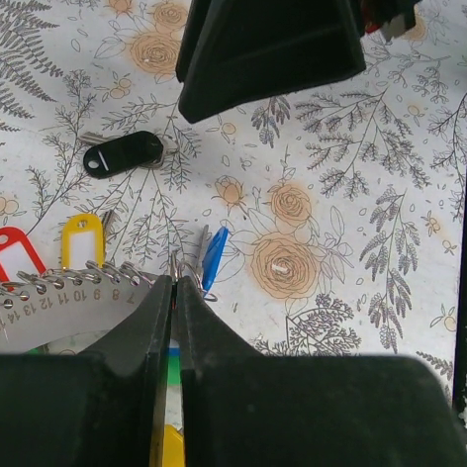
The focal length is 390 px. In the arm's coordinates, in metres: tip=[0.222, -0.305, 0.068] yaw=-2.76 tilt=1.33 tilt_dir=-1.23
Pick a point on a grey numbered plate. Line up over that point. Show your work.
Grey numbered plate: pixel (51, 309)
Where the gripper would land: (158, 317)
Error right in the picture ≈ -0.047 m
Error up in the picture ≈ -0.007 m (measured parallel to the ground, though from here the point appears above the landing spot)
Picture right, in the arm's axes = (cos(yaw), sin(yaw)) = (cos(-2.76), sin(-2.76)) = (-0.928, -0.372)
Picture up, in the arm's axes = (-sin(yaw), cos(yaw)) = (0.372, -0.928)
Move = error right · picture right + error up · picture up = -0.047 · (-0.928, -0.372) + (-0.007) · (0.372, -0.928) = (0.041, 0.024) m
Target = tip + move = (0.222, -0.305) + (0.041, 0.024) = (0.263, -0.281) m
Distance to move = √(0.041² + 0.024²) = 0.048 m
Lined up to begin with (within 0.02 m)? 0.048 ≥ 0.02, so no
